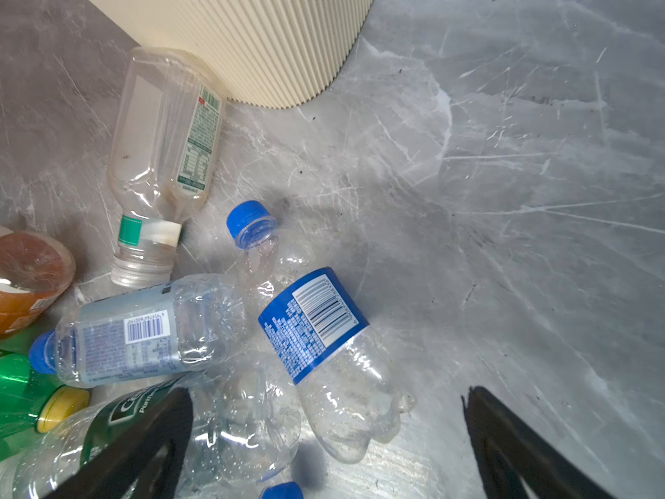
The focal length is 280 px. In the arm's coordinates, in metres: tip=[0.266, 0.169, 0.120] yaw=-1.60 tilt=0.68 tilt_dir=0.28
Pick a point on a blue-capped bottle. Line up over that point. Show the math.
Blue-capped bottle: pixel (322, 335)
Going straight down, the gripper lands at: (351, 361)
Error right in the image ≈ -0.013 m
Error up in the image ≈ 0.015 m
Image right, in the arm's axes = (cos(yaw), sin(yaw)) = (cos(-1.60), sin(-1.60)) = (-0.029, -1.000)
Image up, in the arm's axes = (-sin(yaw), cos(yaw)) = (1.000, -0.029)
Move = error right × image right + error up × image up = -0.013 × (-0.029, -1.000) + 0.015 × (1.000, -0.029) = (0.015, 0.013) m
Goal = tip + move = (0.266, 0.169) + (0.015, 0.013) = (0.281, 0.182) m
Length of the move = √(0.015² + 0.013²) = 0.01985 m
Lined up before the move (within 0.02 m)? 0.01985 < 0.02, so yes
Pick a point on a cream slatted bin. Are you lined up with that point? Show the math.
Cream slatted bin: pixel (275, 47)
Going straight down, the gripper lands at: (351, 361)
Error right in the image ≈ -0.043 m
Error up in the image ≈ 0.181 m
Image right, in the arm's axes = (cos(yaw), sin(yaw)) = (cos(-1.60), sin(-1.60)) = (-0.029, -1.000)
Image up, in the arm's axes = (-sin(yaw), cos(yaw)) = (1.000, -0.029)
Move = error right × image right + error up × image up = -0.043 × (-0.029, -1.000) + 0.181 × (1.000, -0.029) = (0.182, 0.038) m
Goal = tip + move = (0.266, 0.169) + (0.182, 0.038) = (0.448, 0.207) m
Length of the move = √(0.182² + 0.038²) = 0.186 m
Lined up (within 0.02 m)? 0.186 ≥ 0.02, so no
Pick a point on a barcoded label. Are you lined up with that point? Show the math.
Barcoded label: pixel (147, 326)
Going straight down, the gripper lands at: (351, 361)
Error right in the image ≈ -0.129 m
Error up in the image ≈ 0.016 m
Image right, in the arm's axes = (cos(yaw), sin(yaw)) = (cos(-1.60), sin(-1.60)) = (-0.029, -1.000)
Image up, in the arm's axes = (-sin(yaw), cos(yaw)) = (1.000, -0.029)
Move = error right × image right + error up × image up = -0.129 × (-0.029, -1.000) + 0.016 × (1.000, -0.029) = (0.020, 0.129) m
Goal = tip + move = (0.266, 0.169) + (0.020, 0.129) = (0.286, 0.298) m
Length of the move = √(0.020² + 0.129²) = 0.131 m
Lined up (within 0.02 m)? 0.131 ≥ 0.02, so no
